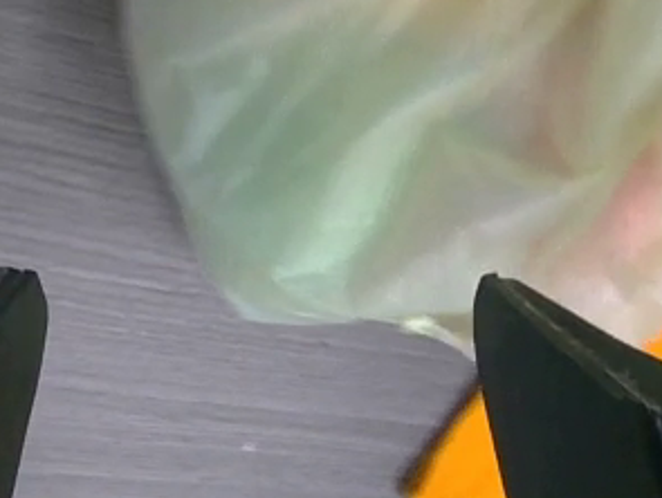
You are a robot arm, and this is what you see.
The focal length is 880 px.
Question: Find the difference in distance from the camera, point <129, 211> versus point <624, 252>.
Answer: 0.051m

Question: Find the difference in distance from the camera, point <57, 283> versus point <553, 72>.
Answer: 0.074m

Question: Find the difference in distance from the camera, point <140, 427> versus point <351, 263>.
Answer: 0.072m

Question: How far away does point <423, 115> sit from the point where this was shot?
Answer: 0.198m

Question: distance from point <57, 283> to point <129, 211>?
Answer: 0.031m

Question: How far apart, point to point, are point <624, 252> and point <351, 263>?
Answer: 0.066m

